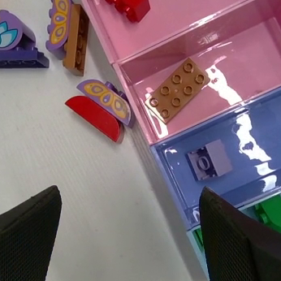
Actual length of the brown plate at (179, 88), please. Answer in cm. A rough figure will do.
6
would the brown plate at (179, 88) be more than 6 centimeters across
no
